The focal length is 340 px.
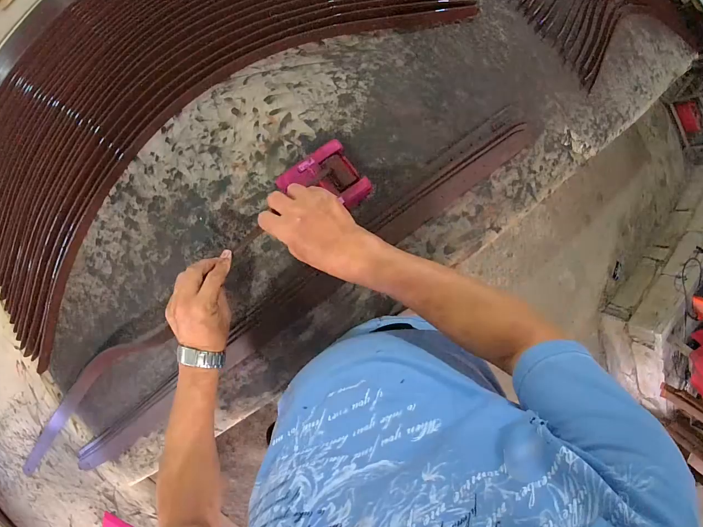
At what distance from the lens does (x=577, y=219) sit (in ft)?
4.459

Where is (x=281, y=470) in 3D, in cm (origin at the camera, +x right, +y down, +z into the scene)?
(-5.8, 17.9, 25.0)

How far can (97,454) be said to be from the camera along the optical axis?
50.3 cm

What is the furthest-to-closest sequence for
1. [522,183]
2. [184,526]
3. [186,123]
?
1. [522,183]
2. [186,123]
3. [184,526]

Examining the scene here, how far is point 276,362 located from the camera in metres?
0.524

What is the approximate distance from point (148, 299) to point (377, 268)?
15.81 inches

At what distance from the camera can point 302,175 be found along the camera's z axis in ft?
1.556

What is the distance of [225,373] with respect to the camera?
0.521m

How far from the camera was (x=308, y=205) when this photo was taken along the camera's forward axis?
37.2 cm

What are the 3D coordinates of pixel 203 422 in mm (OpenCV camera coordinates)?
(-176, 190, 347)

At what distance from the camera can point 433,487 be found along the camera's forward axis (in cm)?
17.9

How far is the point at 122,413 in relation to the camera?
503mm

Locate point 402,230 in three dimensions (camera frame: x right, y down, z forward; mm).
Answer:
(82, -54, 540)

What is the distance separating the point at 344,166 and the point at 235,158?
175 millimetres

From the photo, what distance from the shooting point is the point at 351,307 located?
0.531m

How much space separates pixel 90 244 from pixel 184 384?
347 millimetres

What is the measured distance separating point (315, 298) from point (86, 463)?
2.228 ft

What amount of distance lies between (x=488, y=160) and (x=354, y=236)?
324 millimetres

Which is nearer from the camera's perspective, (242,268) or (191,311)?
(191,311)

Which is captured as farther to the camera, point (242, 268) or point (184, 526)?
point (242, 268)

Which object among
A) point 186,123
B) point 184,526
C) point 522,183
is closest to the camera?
point 184,526

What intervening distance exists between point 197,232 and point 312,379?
311 mm
